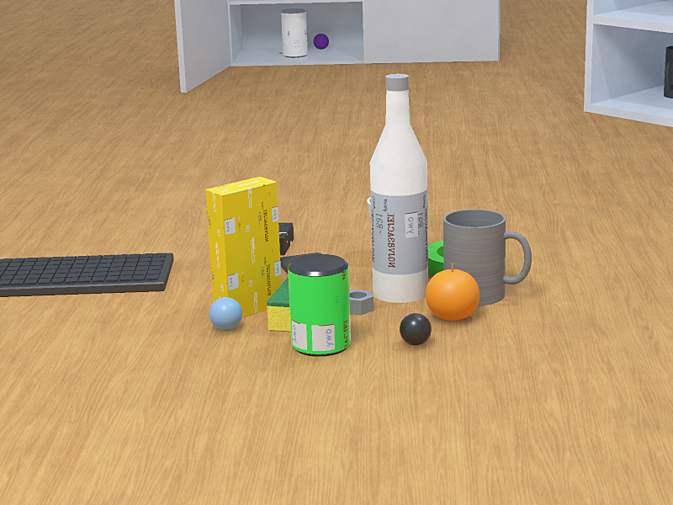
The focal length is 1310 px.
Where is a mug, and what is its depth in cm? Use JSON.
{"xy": [482, 251], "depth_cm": 172.5}
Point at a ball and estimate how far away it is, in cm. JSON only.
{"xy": [415, 329], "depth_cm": 160.6}
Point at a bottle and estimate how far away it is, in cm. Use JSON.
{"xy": [399, 204], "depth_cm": 172.4}
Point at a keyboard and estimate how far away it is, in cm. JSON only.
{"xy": [84, 274], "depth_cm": 186.5}
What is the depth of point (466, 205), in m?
2.184
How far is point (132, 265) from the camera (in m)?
1.897
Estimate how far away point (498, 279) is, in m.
1.750
